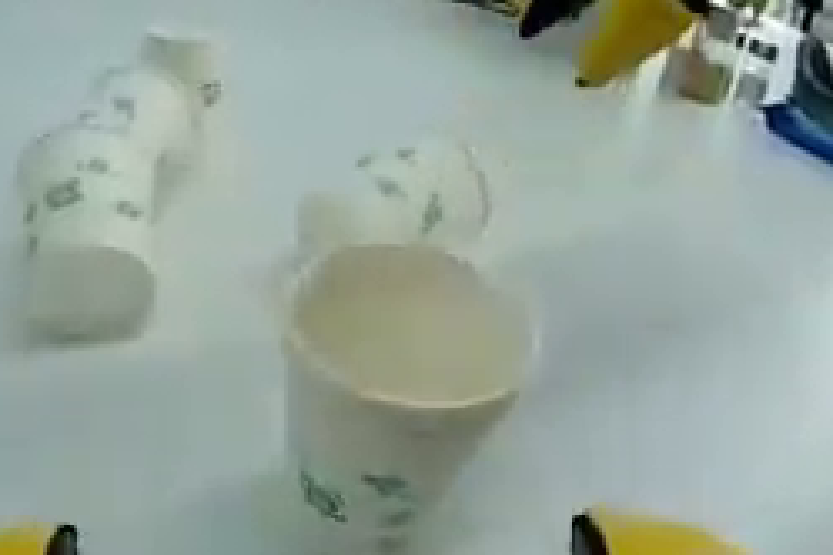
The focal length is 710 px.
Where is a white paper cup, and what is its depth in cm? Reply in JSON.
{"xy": [91, 218], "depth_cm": 28.6}
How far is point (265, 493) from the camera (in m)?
0.24
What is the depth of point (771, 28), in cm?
75.4
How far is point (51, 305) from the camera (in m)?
0.29
